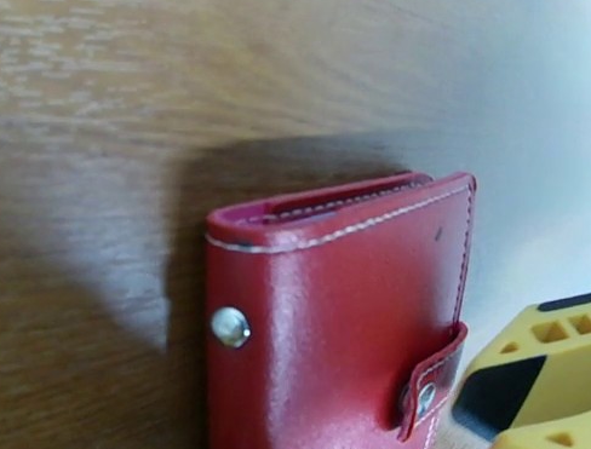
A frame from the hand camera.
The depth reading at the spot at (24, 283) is 6.0 cm.
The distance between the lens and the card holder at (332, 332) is 8.6 cm.
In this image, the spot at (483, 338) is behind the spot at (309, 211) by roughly 11.0 cm.
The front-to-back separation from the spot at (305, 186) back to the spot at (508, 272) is 10.9 cm.
